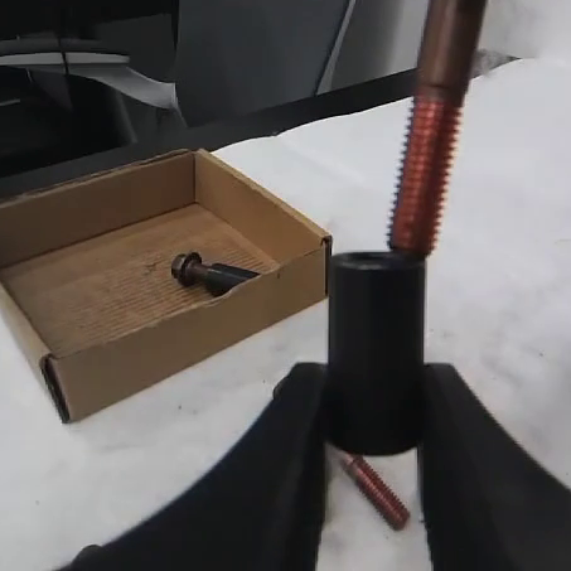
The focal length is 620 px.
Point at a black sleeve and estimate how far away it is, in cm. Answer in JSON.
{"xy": [377, 320], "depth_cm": 10.7}
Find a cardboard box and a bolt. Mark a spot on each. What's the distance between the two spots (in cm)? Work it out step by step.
Cardboard box: at (174, 338), depth ≈ 29.4 cm
Bolt: at (425, 180), depth ≈ 11.8 cm
Difference across the image ≈ 11.6 cm
Depth difference = 29.4 − 11.8 = 17.6 cm
Straight-line distance = √(difference across the image² + depth difference²) = √(11.6² + 17.6²) = 21.1 cm
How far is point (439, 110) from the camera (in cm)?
11.9
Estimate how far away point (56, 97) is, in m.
2.26
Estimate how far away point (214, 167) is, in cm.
41.6
